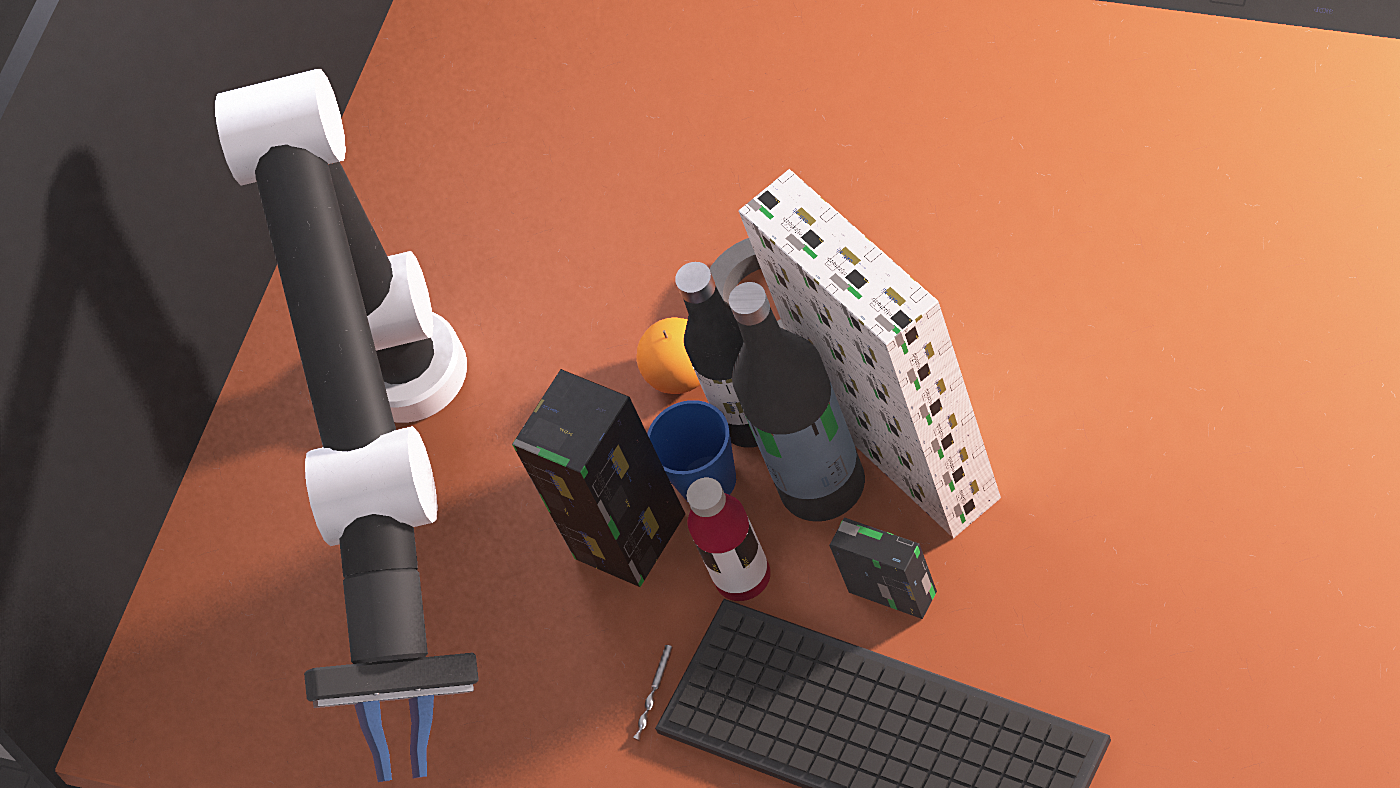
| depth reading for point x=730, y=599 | 2.97 meters. |
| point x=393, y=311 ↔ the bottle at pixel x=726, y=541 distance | 0.38 meters. |
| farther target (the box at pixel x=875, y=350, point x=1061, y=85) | Point x=1061, y=85. |
